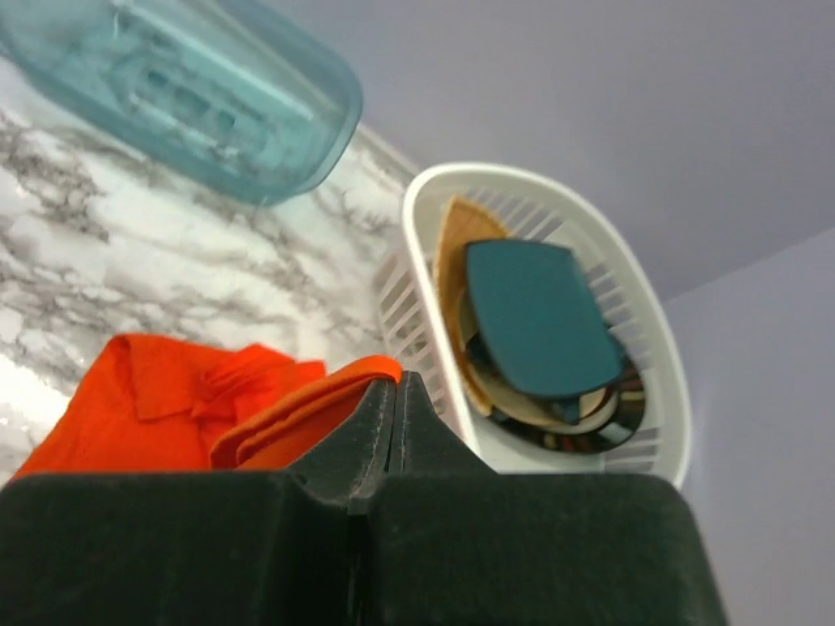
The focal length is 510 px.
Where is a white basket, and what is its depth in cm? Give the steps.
Position in the image: (543, 211)
Opposite edges: (379, 307), (670, 333)
Apparent size = sqrt((670 - 379)^2 + (333 - 307)^2) = 292 px
Physical size ≈ 35.1 cm
Distance from the camera = focal length * physical size / apparent size = 510 * 35.1 / 292 = 61.3 cm
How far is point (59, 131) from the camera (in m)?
0.529
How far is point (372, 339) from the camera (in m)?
0.611
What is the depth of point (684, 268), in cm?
70.0
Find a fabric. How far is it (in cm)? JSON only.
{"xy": [158, 403], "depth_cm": 47.0}
